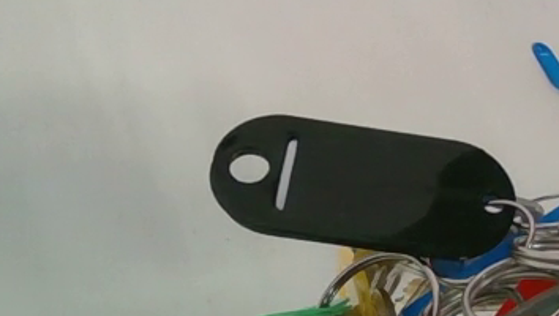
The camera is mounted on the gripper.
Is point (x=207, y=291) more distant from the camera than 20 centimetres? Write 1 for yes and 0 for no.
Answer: 1
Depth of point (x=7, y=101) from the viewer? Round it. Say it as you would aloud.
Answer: thirty-one centimetres
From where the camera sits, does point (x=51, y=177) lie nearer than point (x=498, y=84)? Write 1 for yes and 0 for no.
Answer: 1
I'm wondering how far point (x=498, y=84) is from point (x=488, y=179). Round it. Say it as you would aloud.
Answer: forty centimetres
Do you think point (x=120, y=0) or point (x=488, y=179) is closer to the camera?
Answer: point (x=488, y=179)
